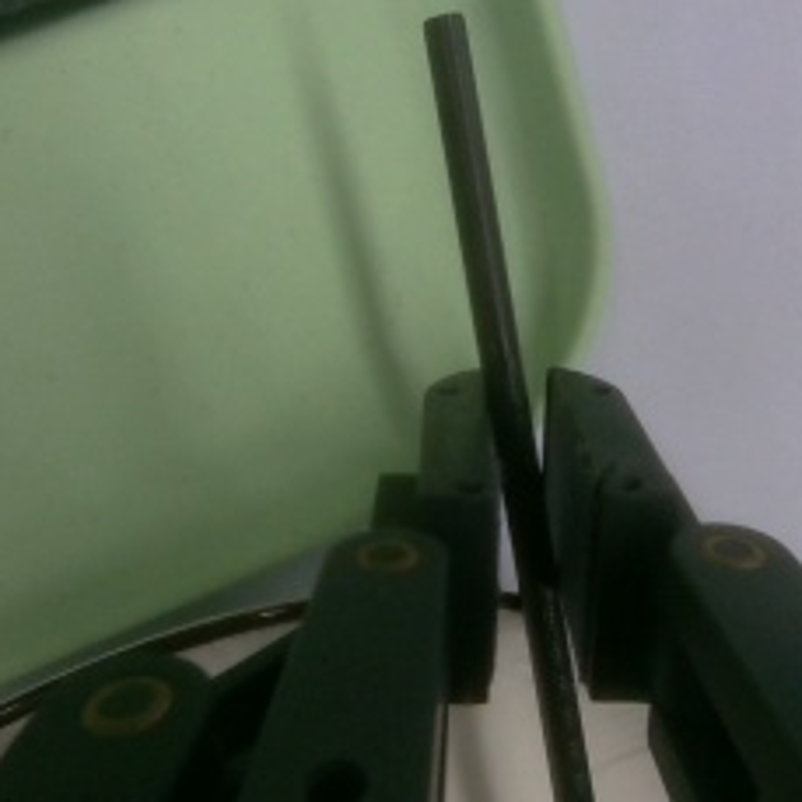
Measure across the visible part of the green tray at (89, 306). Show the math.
Real size ≈ 8.0 cm
Edge pixels: (7, 45), (200, 593)
Size in pixels = √((200 - 7)² + (593 - 45)²) = 581 px
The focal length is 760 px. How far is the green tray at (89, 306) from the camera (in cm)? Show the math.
Distance from the camera = focal length × real size / size in pixels = 760 × 8.0 / 581 = 10.5 cm
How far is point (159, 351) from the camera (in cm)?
11.0
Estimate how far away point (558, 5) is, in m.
0.12
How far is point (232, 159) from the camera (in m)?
0.11
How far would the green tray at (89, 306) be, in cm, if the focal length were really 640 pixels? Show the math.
Distance from the camera = focal length × real size / size in pixels = 640 × 8.0 / 581 = 8.8 cm
